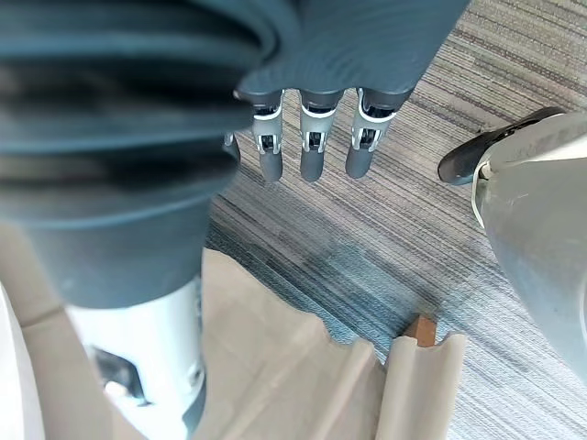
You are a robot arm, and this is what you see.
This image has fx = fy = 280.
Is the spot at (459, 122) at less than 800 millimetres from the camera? Yes.
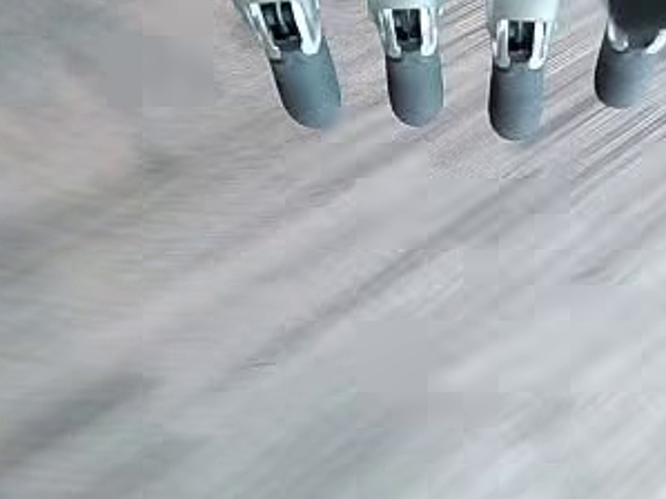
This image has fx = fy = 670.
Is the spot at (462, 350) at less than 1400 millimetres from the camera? Yes.
